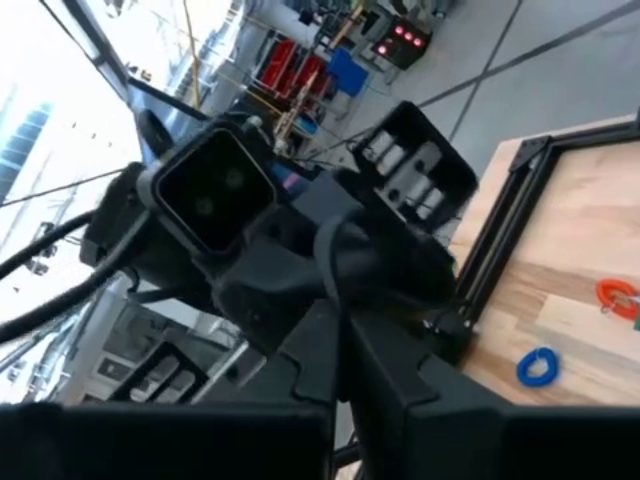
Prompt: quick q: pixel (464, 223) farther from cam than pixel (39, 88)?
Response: No

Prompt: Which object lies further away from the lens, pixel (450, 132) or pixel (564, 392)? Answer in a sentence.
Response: Of pixel (450, 132) and pixel (564, 392), the camera is farther from pixel (450, 132).

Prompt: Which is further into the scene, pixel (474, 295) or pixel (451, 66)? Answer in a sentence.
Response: Of pixel (474, 295) and pixel (451, 66), the more distant from the viewpoint is pixel (451, 66).

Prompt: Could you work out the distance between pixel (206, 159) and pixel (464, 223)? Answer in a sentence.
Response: A straight line from pixel (206, 159) to pixel (464, 223) would be 71.9 centimeters long.

